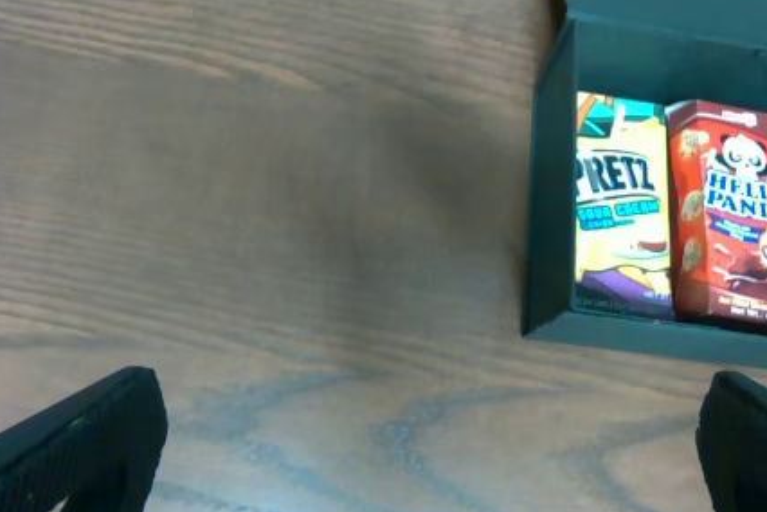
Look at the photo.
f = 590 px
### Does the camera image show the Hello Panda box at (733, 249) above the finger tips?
Yes.

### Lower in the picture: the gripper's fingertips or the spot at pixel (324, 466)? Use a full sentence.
In the picture, the spot at pixel (324, 466) appears lower than the gripper's fingertips.

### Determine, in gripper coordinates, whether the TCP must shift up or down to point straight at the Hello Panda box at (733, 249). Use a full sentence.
In the gripper's frame, the vertical direction toward the Hello Panda box at (733, 249) is down.

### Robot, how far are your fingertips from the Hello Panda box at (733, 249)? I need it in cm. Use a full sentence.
Right now, the Hello Panda box at (733, 249) is 29.8 centimeters from the gripper tips.

